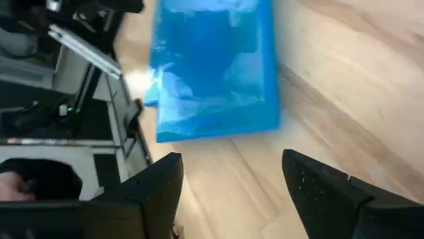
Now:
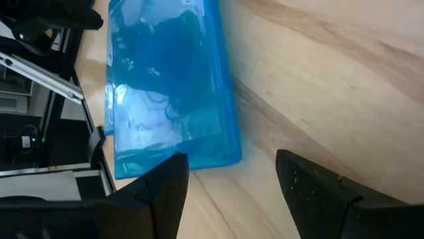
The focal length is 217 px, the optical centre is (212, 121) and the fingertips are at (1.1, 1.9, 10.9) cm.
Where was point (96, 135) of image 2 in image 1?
[133, 107]
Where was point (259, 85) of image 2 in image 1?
[299, 66]
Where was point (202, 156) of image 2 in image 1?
[242, 121]
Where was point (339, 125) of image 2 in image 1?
[369, 101]
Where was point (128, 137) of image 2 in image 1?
[172, 105]
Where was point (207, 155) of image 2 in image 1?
[246, 120]
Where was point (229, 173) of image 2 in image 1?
[266, 140]
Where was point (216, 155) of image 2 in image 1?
[256, 121]
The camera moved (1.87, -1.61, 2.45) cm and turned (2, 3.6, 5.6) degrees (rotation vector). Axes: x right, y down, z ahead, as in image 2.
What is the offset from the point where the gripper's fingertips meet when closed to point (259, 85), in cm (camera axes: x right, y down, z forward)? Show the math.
Match in image 1: (299, 66)
Lens distortion: small
Corrected for the turn = (299, 66) rotated by (-2, -3.6, -5.6) degrees = (278, 68)
Parallax in x = 278 - 259 = 19 px
Pixels from centre = 278 - 212 = 66 px
Depth = (focal length * move right - pixels from centre * move ahead) / parallax = (217 * 1.87 - 66 * 2.45) / 19 = (405.79 - 161.7) / 19 = 244.09 / 19 = 12.8 cm
Right of the camera = (x - centre x) * depth / focal length = (259 - 212) * 12.8 / 217 = 2.8 cm
Down from the camera = (y - centre y) * depth / focal length = (85 - 121) * 12.8 / 217 = -2.1 cm
Offset = (right, down, depth) - fingertips = (2.8, -2.1, 12.8) - (1.1, 1.9, 10.9) = (1.7, -4.0, 1.9) cm
Is that point where the fingertips would close? no
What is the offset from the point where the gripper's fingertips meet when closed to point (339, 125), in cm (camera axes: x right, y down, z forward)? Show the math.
Match in image 1: (369, 101)
Lens distortion: small
Corrected for the turn = (369, 101) rotated by (-2, -3.6, -5.6) degrees = (346, 95)
Parallax in y = 95 - 125 = -30 px
Pixels from centre = 95 - 121 = -26 px
Depth = (focal length * move down - pixels from centre * move ahead) / parallax = (217 * (-1.61) - (-26) * 2.45) / (-30) = (-349.37 - (-63.7)) / (-30) = -285.67 / (-30) = 9.5 cm
Right of the camera = (x - centre x) * depth / focal length = (339 - 212) * 9.5 / 217 = 5.6 cm
Down from the camera = (y - centre y) * depth / focal length = (125 - 121) * 9.5 / 217 = 0.2 cm
Offset = (right, down, depth) - fingertips = (5.6, 0.2, 9.5) - (1.1, 1.9, 10.9) = (4.5, -1.7, -1.4) cm
Is that point where the fingertips would close? no
